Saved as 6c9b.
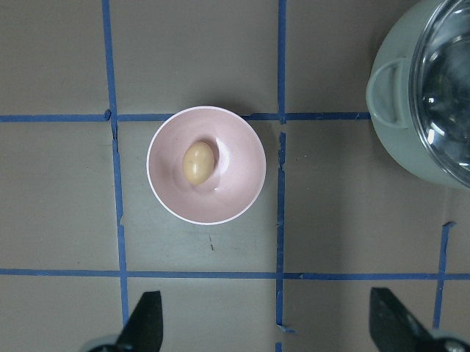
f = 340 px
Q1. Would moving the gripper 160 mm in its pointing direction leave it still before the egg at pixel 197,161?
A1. yes

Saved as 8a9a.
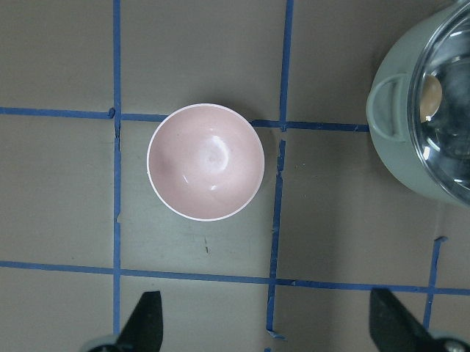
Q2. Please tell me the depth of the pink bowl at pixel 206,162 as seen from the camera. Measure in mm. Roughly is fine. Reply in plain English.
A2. About 485 mm from the camera.

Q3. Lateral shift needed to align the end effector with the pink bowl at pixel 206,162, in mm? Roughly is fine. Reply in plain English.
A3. 58 mm left or so.

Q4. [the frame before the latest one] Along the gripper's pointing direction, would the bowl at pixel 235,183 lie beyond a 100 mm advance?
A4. yes

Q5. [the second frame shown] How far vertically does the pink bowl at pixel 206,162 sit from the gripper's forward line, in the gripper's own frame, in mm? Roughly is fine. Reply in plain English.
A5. Just 42 mm up.

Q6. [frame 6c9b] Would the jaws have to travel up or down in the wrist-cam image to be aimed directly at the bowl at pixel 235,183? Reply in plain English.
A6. Up, as the camera sees it.

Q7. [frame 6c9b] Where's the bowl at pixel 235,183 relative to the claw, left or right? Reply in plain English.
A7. Easy: left.

